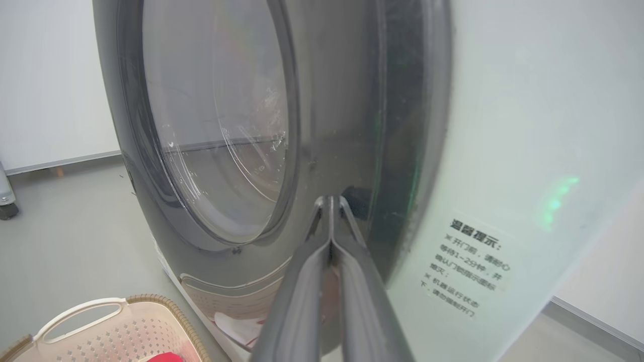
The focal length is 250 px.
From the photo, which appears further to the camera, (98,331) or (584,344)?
(584,344)

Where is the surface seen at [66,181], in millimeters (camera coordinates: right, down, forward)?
(-1064, -84, 982)

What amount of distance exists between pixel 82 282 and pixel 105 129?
27.42 inches

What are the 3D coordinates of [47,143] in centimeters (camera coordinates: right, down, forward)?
(-100.4, -21.4, 85.0)

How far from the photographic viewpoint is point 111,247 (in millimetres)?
695

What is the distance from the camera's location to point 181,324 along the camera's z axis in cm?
37.1

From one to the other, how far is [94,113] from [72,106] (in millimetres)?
70

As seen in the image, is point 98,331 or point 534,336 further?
point 534,336

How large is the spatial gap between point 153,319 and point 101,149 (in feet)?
3.112

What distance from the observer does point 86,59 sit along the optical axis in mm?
848

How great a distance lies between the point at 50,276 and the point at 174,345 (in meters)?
0.467

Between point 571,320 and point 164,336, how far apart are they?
99.7 cm

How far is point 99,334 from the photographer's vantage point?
0.373 meters

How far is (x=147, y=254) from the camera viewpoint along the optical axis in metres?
0.691

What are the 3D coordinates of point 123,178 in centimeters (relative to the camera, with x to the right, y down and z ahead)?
(-86.0, -9.8, 105.0)

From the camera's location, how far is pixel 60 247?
2.173 ft

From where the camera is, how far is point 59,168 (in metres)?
1.061

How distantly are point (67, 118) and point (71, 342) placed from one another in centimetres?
93.2

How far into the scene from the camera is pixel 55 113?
839mm

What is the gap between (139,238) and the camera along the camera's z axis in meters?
0.747
